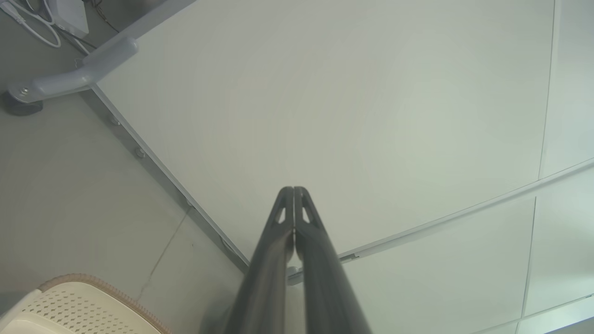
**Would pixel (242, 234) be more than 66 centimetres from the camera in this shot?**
yep

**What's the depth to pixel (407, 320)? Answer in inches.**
About 49.8 inches.

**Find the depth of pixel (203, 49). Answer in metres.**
It's about 0.547 metres away.

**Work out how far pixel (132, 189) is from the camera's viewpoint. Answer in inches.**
Depth: 25.8 inches.

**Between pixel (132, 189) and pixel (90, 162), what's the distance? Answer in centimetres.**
12.7 centimetres

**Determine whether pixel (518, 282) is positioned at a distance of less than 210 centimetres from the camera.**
yep

